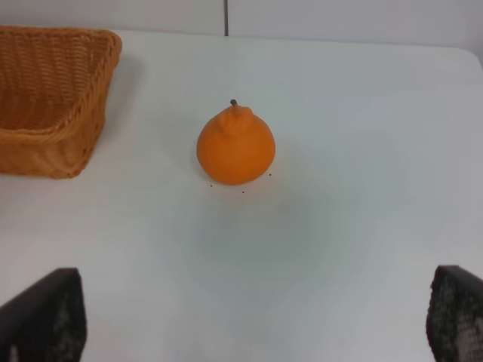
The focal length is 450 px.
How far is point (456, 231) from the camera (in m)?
0.44
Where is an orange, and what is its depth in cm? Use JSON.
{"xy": [235, 145], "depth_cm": 45.4}
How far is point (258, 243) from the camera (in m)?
0.45
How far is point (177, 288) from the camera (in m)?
0.42
